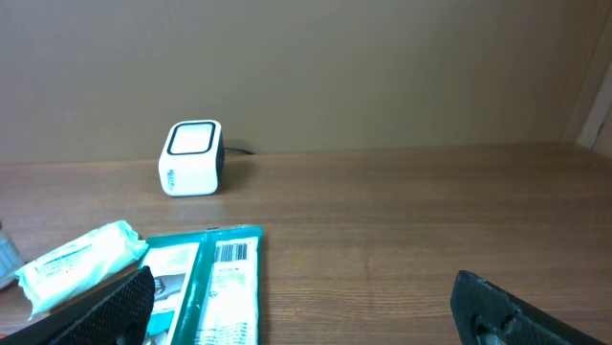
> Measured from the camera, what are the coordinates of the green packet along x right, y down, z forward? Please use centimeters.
(-10.7, 9.8, 33.2)
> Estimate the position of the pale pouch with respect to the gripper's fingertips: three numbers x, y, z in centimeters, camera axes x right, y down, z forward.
(-23.9, 6.4, 23.1)
